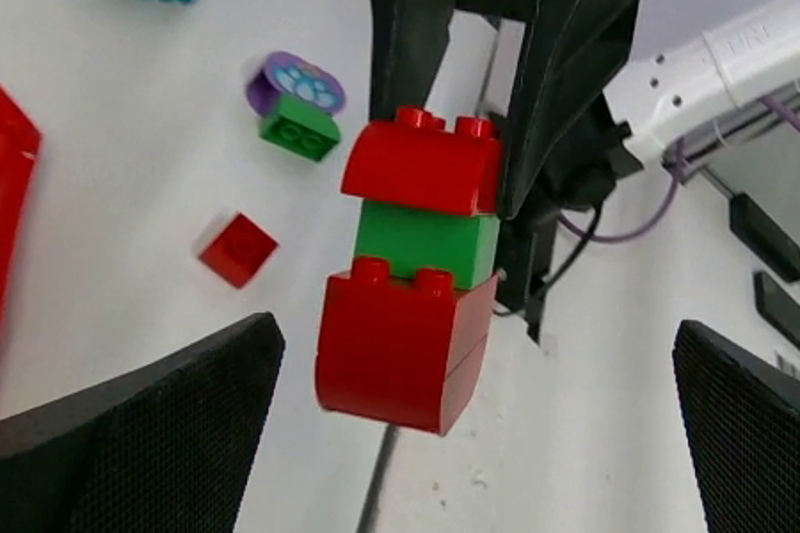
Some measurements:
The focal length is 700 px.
Should someone push the loose red brick near [239, 249] rightward, as the camera sees it, to bring it within the gripper's reach?
yes
Seen through the front of a slide of this image, which side holds the loose red brick near [239, 249], right or left?
left
Scrolling through this picture from its upper end, which of the loose red brick near [239, 249] or the green brick near [297, 132] do you come across first?
the green brick
